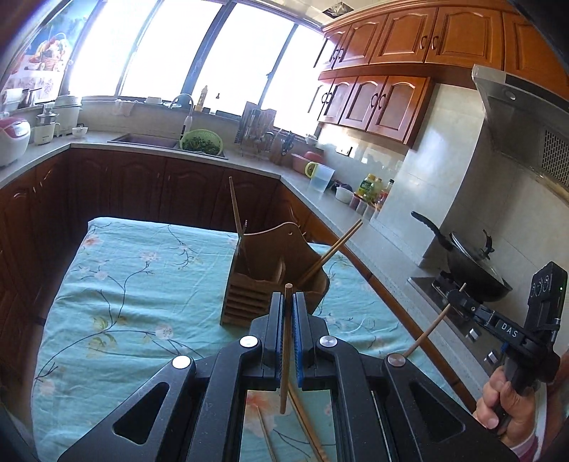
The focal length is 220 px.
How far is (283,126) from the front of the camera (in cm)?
201.8

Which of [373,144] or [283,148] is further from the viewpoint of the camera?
[283,148]

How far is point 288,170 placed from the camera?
1.739m

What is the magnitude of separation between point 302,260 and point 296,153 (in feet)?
6.075

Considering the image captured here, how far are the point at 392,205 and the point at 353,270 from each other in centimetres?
58.9

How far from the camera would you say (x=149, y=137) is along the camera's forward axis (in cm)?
138.6

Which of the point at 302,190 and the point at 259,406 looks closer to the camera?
the point at 259,406

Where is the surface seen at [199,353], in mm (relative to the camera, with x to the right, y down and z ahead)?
(-142, 179, 307)

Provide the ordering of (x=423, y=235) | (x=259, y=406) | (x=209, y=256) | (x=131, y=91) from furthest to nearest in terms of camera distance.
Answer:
(x=131, y=91)
(x=423, y=235)
(x=209, y=256)
(x=259, y=406)

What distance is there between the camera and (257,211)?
4.984ft

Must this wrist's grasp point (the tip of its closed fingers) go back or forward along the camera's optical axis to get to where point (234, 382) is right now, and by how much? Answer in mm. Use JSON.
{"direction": "back", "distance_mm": 75}

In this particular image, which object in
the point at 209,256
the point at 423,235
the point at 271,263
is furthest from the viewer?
the point at 423,235

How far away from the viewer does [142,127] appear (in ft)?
4.428

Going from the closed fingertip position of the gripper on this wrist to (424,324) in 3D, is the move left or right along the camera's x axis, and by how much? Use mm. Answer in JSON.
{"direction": "right", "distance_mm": 366}

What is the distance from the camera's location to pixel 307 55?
1633 mm

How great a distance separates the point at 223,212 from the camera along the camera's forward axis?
1.448 m

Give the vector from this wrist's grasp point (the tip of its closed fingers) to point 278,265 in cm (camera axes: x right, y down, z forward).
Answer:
(-1.5, 0.3, 24.1)

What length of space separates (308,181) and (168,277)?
135.8 centimetres

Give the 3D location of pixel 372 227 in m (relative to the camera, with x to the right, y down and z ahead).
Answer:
(0.453, -0.086, 1.115)

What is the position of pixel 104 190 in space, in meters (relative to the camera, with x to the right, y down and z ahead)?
(-1.168, -0.337, 1.024)

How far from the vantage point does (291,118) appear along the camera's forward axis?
200.2cm

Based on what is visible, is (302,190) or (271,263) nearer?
(271,263)

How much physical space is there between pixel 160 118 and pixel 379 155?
1.757 m

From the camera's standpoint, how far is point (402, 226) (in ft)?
3.318

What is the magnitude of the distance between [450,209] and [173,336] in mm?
1089

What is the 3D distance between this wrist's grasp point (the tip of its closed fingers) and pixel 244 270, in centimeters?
22.8

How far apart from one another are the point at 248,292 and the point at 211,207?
118.8 cm
